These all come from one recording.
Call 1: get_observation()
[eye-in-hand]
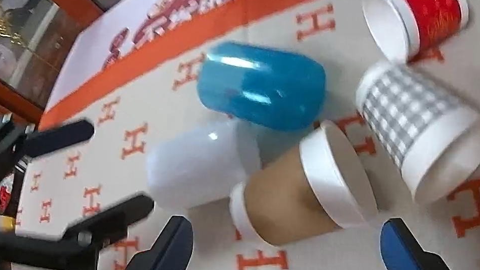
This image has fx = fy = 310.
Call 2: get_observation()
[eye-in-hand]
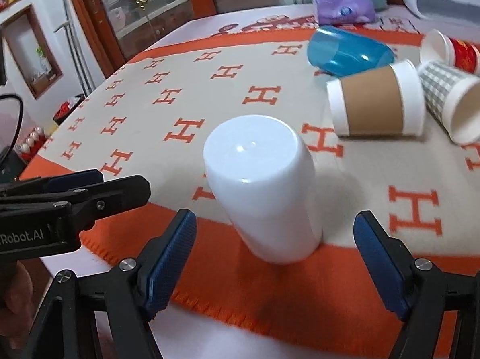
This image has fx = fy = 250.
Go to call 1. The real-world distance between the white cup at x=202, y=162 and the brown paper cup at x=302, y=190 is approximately 0.099m.
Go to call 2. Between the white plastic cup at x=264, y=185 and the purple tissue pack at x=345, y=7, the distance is 0.530m.
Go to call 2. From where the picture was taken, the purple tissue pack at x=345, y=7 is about 0.477m away.
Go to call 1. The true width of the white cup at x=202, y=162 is 0.065m.
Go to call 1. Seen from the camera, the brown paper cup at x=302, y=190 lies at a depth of 0.185m.
